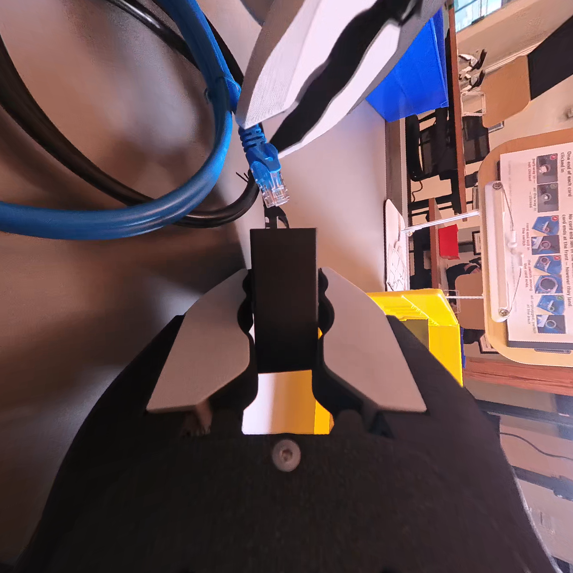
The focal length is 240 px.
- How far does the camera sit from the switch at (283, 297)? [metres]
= 0.086
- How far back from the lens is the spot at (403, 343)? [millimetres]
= 81
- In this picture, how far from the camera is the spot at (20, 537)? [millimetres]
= 78
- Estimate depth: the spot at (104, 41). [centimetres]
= 10.3
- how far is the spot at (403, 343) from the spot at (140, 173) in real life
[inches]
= 5.3
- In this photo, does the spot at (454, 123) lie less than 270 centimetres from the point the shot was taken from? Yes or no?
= yes
